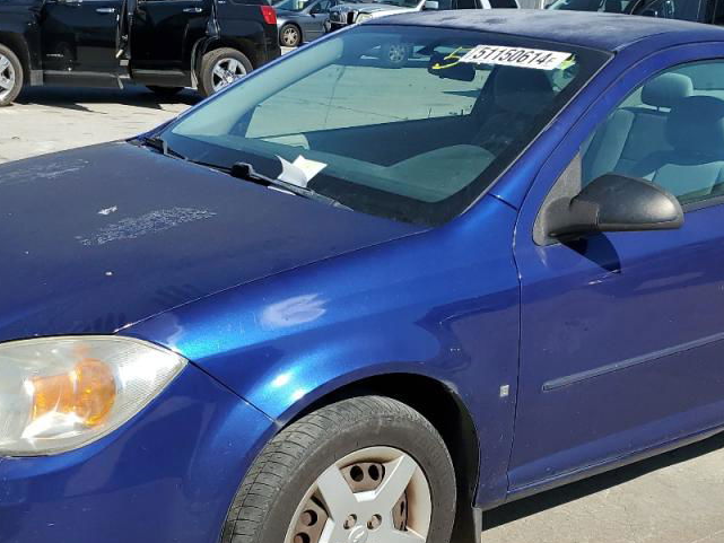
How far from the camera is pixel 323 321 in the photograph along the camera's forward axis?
2.76m

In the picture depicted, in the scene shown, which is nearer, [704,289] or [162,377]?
[162,377]

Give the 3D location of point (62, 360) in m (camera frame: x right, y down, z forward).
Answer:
(-0.64, 0.19, 2.56)

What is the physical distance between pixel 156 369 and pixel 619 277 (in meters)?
1.40

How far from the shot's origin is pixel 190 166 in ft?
12.2

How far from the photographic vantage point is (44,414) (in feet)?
8.27

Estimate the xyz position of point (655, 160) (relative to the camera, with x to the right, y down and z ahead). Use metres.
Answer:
(0.89, -0.33, 3.61)

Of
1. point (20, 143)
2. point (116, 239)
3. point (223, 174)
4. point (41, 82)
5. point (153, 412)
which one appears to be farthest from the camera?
point (41, 82)

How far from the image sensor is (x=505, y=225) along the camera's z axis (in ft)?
10.3

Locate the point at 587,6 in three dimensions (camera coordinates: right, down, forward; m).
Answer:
(3.75, -4.39, 19.91)

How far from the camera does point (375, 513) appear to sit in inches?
115

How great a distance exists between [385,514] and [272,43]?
12926mm

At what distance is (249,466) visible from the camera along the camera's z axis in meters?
2.65

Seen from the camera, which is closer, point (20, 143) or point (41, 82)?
point (20, 143)

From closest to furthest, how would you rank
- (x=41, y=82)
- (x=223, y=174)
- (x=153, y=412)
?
(x=153, y=412), (x=223, y=174), (x=41, y=82)

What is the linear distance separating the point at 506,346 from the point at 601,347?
378mm

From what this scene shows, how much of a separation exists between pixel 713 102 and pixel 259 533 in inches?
84.3

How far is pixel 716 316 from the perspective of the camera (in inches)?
143

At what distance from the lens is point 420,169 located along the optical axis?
3.44 metres

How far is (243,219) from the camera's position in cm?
316

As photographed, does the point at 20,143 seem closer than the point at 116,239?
No

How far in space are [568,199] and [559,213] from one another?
64mm

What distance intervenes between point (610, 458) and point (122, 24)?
37.9 ft
